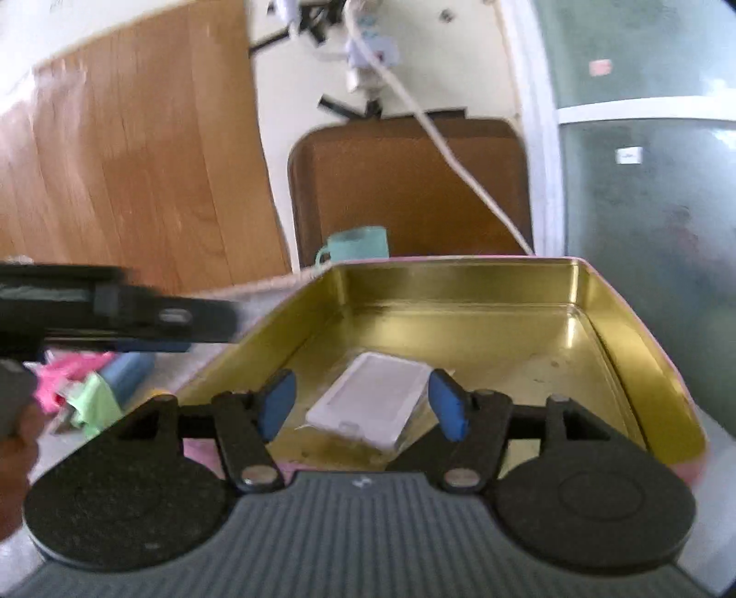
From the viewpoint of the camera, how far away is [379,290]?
1.382 feet

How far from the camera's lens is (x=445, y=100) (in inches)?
17.72

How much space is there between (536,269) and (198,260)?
46.6cm

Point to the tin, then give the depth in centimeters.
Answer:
[598,295], 27.9 centimeters

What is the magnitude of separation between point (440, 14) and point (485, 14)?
8.3 cm

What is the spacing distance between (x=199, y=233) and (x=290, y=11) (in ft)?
1.12

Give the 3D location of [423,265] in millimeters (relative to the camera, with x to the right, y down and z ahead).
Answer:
(78, -33, 398)

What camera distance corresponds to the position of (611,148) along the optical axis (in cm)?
30.9

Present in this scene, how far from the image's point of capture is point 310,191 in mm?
456

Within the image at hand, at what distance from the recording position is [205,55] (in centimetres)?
37.1

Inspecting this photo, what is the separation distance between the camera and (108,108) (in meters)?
0.36

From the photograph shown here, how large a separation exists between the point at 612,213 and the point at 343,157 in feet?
1.21

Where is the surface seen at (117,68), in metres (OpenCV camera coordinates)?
(-0.368, -0.346, 0.341)

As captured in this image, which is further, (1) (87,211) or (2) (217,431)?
(1) (87,211)

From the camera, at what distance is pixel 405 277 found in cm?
40.9

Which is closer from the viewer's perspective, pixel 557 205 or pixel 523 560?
pixel 523 560

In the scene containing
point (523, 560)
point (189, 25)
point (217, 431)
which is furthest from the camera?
point (189, 25)

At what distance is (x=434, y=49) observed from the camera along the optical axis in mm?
419
